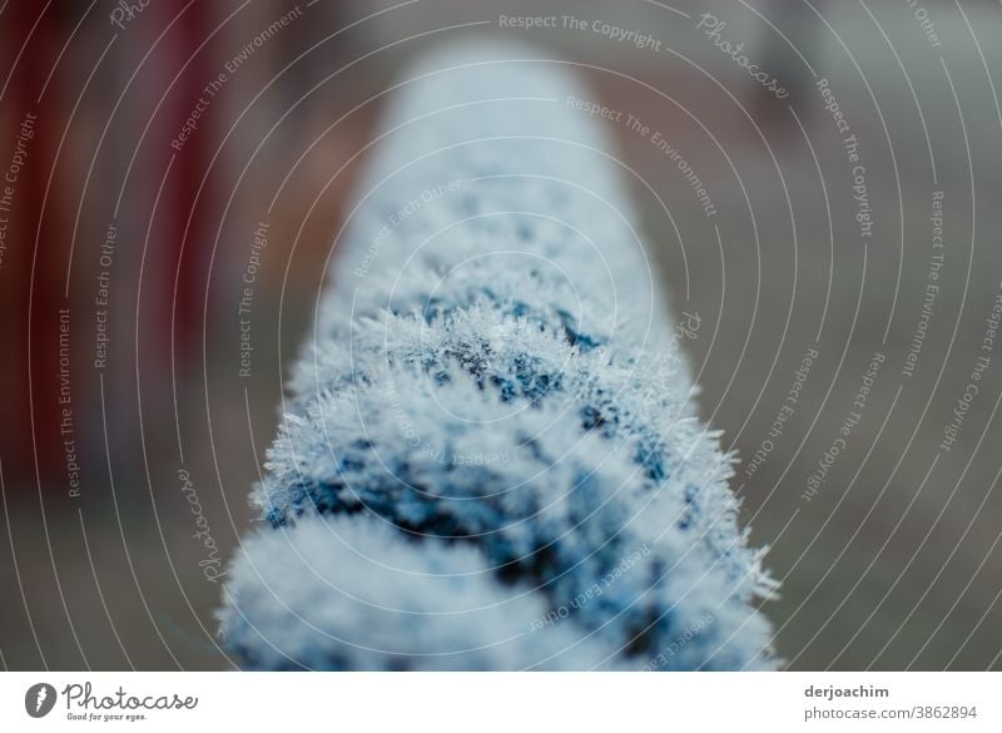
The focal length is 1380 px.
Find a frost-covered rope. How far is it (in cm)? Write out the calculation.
Location: (496, 416)
Endpoints: (476, 45), (501, 667)
Apparent span = √((501 − 476)² + (667 − 45)²) = 623 px
Actual span ≈ 3.0 cm
Depth = focal length × actual span ÷ apparent span = 1380 × 3.0 ÷ 623 = 6.6 cm
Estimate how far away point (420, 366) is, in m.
0.07
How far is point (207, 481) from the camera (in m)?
0.07
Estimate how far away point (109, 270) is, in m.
0.07
